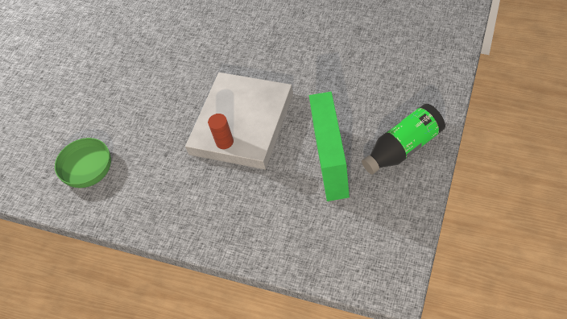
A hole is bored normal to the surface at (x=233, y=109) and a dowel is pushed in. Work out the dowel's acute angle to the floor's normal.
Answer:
0°
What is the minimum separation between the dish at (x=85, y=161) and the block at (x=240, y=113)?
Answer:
13 cm
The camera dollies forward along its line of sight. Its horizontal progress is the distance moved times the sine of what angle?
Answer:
33°
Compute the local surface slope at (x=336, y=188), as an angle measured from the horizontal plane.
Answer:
90°
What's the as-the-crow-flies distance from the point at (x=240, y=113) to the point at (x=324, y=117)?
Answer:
19 cm
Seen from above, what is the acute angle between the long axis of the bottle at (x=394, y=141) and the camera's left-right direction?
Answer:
37°
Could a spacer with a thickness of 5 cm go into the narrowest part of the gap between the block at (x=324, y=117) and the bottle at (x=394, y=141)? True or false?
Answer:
false
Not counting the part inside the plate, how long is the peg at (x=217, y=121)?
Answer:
6 cm
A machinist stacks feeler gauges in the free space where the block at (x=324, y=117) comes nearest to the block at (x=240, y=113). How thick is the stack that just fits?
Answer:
6 cm
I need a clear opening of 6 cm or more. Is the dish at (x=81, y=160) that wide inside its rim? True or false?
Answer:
true
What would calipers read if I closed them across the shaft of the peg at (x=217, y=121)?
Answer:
3 cm
